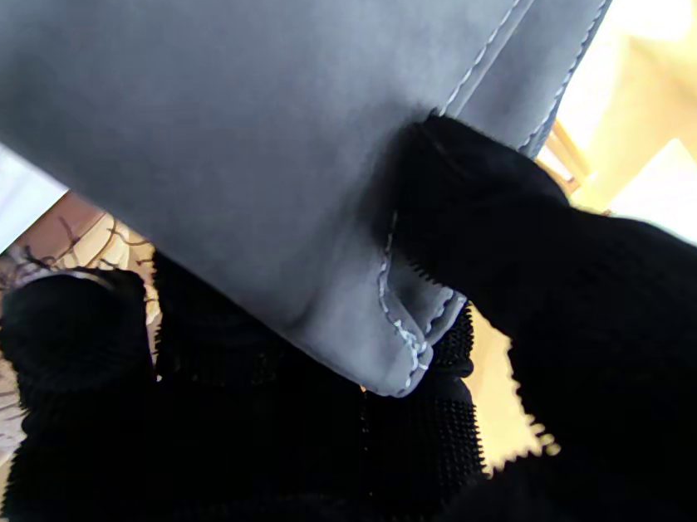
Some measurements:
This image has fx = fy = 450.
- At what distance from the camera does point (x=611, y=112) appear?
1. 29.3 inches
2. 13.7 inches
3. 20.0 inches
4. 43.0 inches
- 3
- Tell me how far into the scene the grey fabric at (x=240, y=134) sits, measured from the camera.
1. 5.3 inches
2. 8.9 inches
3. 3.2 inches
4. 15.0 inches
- 3
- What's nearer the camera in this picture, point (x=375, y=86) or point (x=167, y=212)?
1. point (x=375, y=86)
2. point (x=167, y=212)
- 2
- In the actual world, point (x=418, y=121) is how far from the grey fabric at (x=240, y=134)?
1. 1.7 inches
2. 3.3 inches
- 1
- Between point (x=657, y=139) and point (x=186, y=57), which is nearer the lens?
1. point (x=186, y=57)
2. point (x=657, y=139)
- 1
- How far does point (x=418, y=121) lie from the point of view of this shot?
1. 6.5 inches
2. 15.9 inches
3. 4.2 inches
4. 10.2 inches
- 3
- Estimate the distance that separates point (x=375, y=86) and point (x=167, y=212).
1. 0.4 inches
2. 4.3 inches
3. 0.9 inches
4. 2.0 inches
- 4
